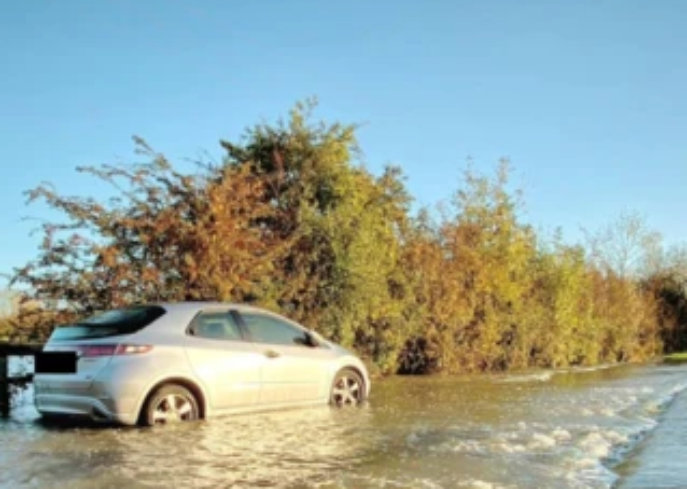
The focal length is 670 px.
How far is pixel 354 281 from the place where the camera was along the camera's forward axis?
14.3 meters

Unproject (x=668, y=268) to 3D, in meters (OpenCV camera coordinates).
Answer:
(18.04, 1.60, 40.17)

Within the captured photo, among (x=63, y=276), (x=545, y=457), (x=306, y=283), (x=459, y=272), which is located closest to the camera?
(x=545, y=457)

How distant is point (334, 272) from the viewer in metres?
14.2

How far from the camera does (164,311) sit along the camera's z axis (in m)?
7.82

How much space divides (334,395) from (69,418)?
393 centimetres

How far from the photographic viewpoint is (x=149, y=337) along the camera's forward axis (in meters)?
7.42

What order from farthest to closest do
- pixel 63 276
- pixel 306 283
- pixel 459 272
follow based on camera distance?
pixel 459 272
pixel 306 283
pixel 63 276

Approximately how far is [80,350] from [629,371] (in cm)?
1960

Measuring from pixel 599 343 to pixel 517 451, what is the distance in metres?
22.6

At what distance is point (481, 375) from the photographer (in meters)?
17.8

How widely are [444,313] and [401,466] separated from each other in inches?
475

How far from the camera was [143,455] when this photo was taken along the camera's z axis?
19.6ft

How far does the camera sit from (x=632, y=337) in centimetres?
3137

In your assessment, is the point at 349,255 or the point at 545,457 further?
the point at 349,255

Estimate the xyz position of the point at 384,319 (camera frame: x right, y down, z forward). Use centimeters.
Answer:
(92, 182, 1593)

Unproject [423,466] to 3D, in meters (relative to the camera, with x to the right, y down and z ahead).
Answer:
(0.69, 1.95, 5.77)

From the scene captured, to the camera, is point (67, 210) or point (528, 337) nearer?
point (67, 210)

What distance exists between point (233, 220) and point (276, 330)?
3.38 meters

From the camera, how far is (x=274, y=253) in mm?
12920

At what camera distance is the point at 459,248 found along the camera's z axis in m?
19.1

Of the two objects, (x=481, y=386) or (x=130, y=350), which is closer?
(x=130, y=350)

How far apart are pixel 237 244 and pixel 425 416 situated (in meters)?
4.87
